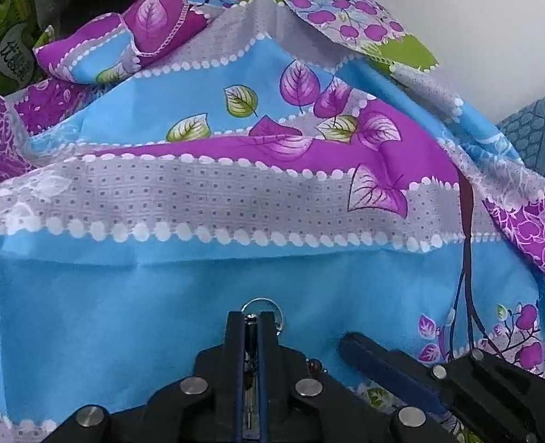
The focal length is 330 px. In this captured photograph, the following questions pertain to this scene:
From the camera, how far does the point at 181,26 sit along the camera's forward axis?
0.246 m

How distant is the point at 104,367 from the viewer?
9.9 cm

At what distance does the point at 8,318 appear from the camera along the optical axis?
82 mm

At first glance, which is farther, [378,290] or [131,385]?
[378,290]

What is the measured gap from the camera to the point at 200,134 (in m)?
0.252

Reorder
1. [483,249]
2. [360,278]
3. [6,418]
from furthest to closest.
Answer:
1. [483,249]
2. [360,278]
3. [6,418]

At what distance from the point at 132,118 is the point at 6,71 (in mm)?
388

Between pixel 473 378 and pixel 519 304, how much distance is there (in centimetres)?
13.0

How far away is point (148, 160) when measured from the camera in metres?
0.133

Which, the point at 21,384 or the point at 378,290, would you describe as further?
the point at 378,290

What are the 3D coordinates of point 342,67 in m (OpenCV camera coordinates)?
(0.062, -0.134, 0.265)

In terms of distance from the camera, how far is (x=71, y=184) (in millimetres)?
114

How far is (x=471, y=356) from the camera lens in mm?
130

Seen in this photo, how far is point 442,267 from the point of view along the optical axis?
6.87 inches

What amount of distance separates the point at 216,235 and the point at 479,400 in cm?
13.7

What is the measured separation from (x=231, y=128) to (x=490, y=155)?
20.8cm

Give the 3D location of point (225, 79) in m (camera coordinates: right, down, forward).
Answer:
(-0.038, -0.121, 0.263)

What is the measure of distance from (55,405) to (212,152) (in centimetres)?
12.5

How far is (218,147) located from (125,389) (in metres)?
0.113

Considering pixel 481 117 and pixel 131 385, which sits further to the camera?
pixel 481 117

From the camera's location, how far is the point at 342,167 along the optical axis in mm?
172

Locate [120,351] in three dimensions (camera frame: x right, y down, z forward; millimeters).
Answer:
(-54, 47, 104)

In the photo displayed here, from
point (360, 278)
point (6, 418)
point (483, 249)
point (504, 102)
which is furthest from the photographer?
point (504, 102)
